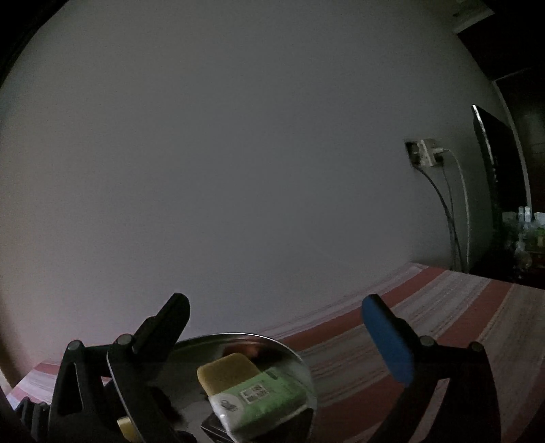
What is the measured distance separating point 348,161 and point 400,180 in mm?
190

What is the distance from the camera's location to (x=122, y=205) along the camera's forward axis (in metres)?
0.380

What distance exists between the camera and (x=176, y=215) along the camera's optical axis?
40.7 centimetres

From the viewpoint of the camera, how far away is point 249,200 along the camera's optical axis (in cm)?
43.3

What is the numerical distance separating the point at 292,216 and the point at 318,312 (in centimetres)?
24.3

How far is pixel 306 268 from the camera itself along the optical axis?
0.470 meters

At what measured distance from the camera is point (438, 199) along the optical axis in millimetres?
561

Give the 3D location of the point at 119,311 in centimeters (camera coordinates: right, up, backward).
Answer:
(-37.5, -18.8, -39.1)

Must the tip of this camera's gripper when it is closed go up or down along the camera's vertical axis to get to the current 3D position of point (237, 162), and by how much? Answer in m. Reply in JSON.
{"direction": "up", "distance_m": 0.188}

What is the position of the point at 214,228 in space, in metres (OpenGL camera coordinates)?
(-0.119, 0.013, -0.424)

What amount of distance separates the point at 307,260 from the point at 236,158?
0.271m

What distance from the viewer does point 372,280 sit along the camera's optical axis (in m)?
0.515

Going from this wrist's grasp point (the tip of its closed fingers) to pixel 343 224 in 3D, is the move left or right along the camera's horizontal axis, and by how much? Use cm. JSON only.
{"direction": "right", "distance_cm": 16.9}

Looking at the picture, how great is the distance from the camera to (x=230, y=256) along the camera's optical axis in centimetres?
43.5

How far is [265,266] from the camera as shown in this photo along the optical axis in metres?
0.450

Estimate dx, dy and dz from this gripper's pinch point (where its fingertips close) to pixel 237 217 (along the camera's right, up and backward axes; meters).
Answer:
(-0.073, 0.071, -0.302)

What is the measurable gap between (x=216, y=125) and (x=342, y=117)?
0.316m

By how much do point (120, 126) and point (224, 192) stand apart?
1.062 ft

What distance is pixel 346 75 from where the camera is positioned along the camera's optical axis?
462mm

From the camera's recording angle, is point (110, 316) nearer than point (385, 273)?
Yes

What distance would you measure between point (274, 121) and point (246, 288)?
37.8cm

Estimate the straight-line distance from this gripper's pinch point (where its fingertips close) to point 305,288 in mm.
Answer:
362

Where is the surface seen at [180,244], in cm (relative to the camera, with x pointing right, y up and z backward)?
(-19.2, -2.0, -41.3)

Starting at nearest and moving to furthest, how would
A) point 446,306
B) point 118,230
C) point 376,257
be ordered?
point 446,306 < point 118,230 < point 376,257

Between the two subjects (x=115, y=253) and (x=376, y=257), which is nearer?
(x=115, y=253)

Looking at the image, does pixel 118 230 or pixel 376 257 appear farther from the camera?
pixel 376 257

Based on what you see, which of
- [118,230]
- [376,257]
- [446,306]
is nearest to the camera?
[446,306]
